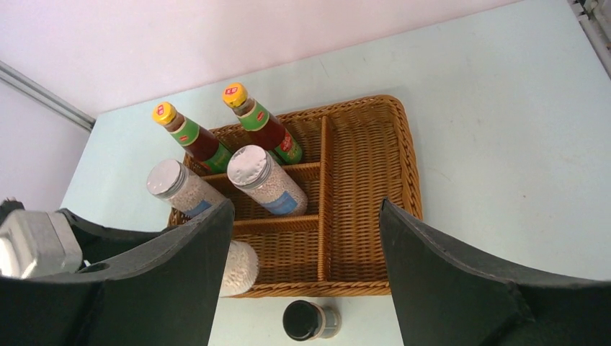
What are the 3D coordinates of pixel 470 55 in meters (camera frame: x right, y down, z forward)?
(0.279, -0.203, 0.531)

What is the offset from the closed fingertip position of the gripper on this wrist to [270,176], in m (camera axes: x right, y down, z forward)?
(-0.046, -0.013, 0.244)

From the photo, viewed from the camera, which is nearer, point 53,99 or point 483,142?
point 483,142

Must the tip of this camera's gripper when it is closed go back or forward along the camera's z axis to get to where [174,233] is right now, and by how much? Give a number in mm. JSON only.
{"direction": "back", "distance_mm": 48}

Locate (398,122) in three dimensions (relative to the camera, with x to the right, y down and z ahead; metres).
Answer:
(0.130, -0.073, 0.450)

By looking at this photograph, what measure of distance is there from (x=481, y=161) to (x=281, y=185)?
0.949 ft

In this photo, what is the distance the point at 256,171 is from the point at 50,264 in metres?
0.237

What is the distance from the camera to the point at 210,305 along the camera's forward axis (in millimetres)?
114

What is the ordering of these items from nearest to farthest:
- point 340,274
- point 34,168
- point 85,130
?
1. point 340,274
2. point 34,168
3. point 85,130

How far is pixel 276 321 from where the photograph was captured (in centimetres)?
44.8

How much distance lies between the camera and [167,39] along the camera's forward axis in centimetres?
64.8

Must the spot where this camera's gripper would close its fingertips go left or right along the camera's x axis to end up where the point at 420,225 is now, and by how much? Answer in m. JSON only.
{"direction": "right", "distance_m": 0.041}

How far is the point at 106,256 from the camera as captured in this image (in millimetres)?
263

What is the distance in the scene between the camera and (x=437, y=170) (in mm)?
463

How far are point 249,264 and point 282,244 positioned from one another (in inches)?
4.90

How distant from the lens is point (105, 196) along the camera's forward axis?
710mm

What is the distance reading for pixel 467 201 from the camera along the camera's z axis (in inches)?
16.85

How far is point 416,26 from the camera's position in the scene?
599 millimetres

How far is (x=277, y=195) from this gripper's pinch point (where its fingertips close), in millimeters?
275

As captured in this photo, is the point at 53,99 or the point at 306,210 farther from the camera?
the point at 53,99

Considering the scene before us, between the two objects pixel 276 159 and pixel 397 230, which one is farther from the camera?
pixel 276 159

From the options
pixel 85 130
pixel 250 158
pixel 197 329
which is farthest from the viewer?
pixel 85 130

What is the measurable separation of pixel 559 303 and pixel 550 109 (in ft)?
1.686

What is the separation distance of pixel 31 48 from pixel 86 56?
113mm

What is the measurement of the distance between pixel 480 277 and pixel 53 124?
41.67 inches

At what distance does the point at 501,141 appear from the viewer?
44.8 centimetres

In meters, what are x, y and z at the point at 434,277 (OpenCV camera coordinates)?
(0.036, 0.029, 0.087)
